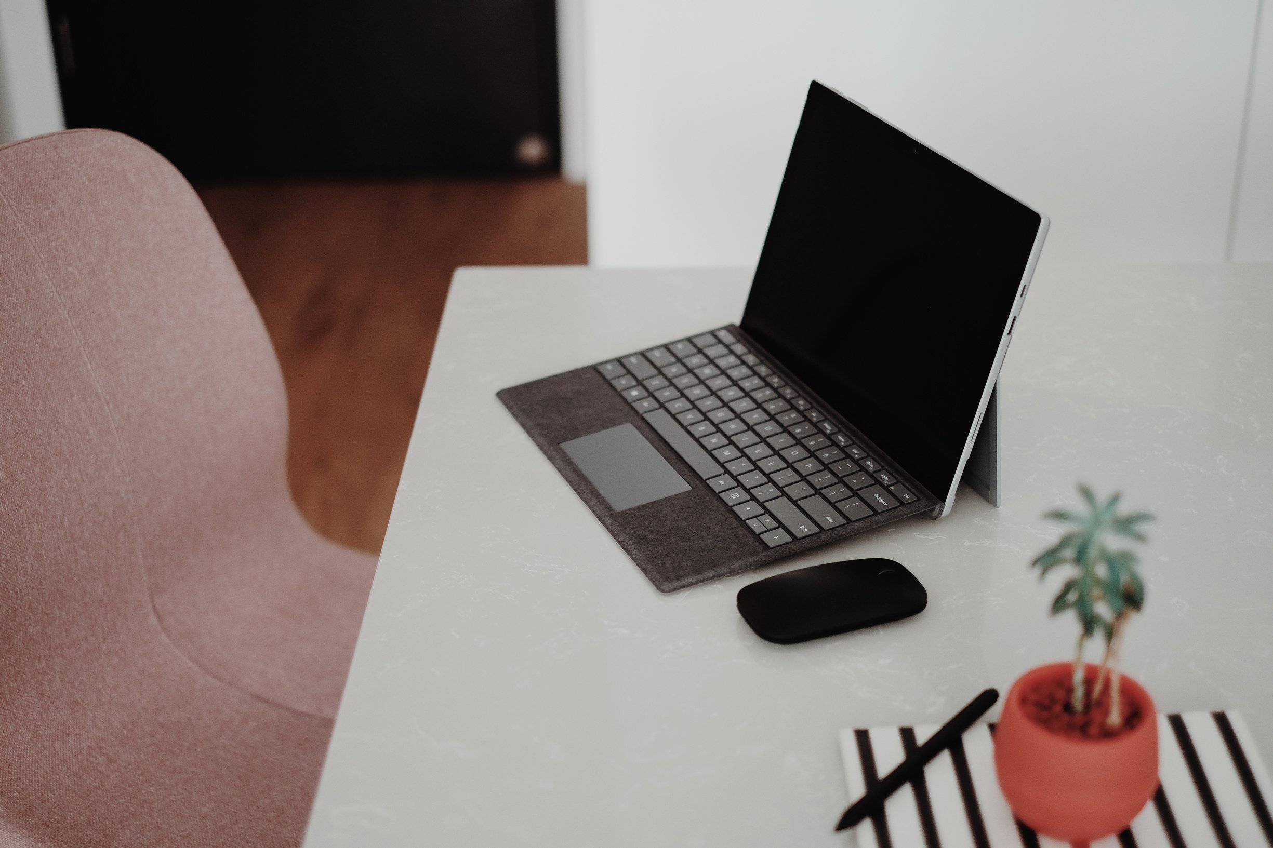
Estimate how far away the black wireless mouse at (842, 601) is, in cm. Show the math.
Edge pixels: (744, 617), (918, 579)
Real size ≈ 11.1 cm
Size in pixels = √((918 − 744)² + (617 − 579)²) = 178 px
Focal length ≈ 1130 px
Depth = focal length × real size ÷ size in pixels = 1130 × 11.1 ÷ 178 = 70.5 cm
